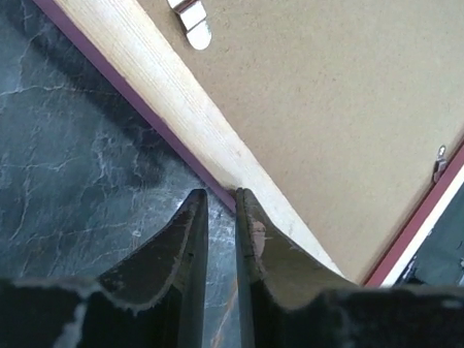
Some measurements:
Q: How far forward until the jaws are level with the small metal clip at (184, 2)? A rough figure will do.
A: 0.03 m.
